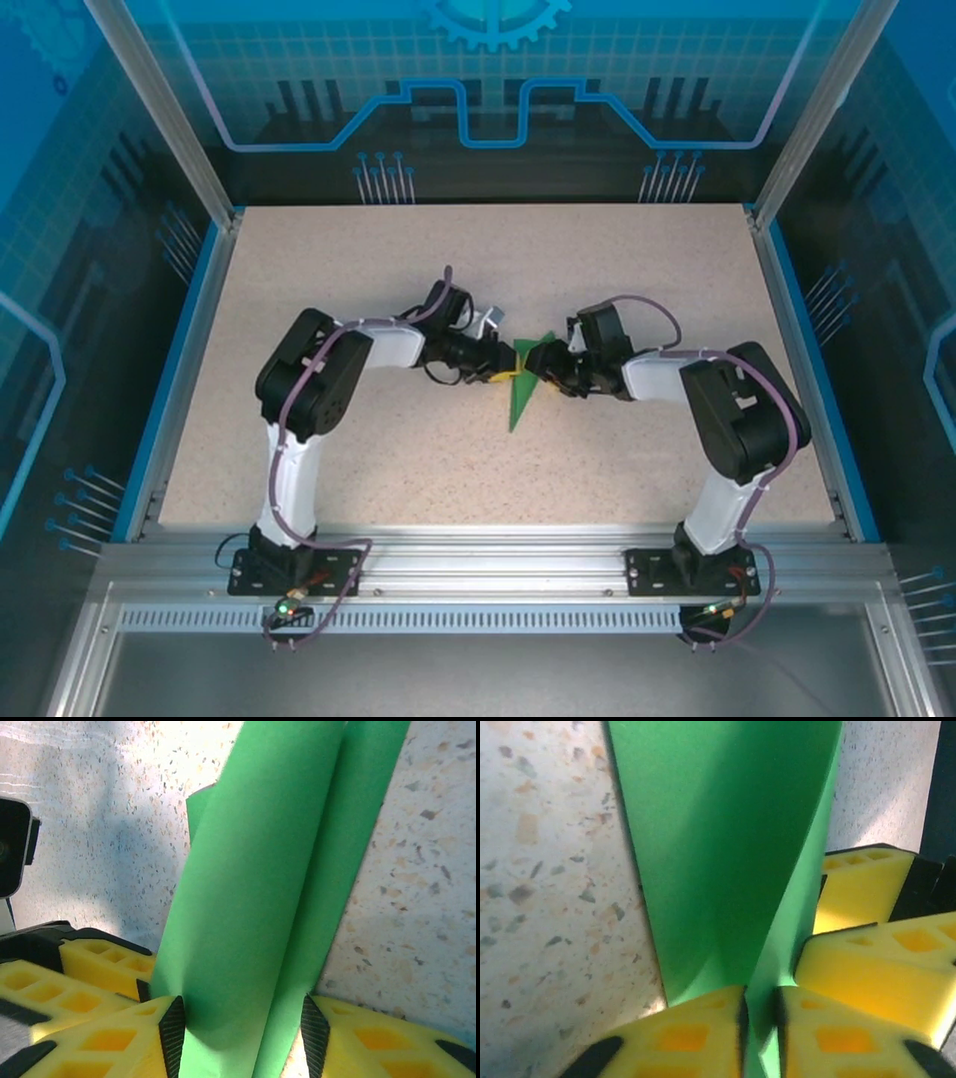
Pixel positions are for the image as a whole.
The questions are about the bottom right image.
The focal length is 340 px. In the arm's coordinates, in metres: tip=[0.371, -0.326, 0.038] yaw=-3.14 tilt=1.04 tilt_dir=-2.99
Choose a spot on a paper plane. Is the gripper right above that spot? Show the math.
Paper plane: at (723, 800)
Spot straight below the gripper: (719, 984)
Offset right in the image ≈ 0.006 m
Offset up in the image ≈ 0.053 m
Image right, in the arm's axes = (cos(yaw), sin(yaw)) = (cos(-3.14), sin(-3.14)) = (-1.000, -0.002)
Image up, in the arm's axes = (-sin(yaw), cos(yaw)) = (0.002, -1.000)
Move = offset right × image right + offset up × image up = 0.006 × (-1.000, -0.002) + 0.053 × (0.002, -1.000) = (-0.006, -0.053) m
New position = tip + move = (0.371, -0.326) + (-0.006, -0.053) = (0.365, -0.379) m
Length of the move = √((-0.006)² + (-0.053)²) = 0.053 m
Lined up (within 0.02 m)? 0.053 ≥ 0.02, so no
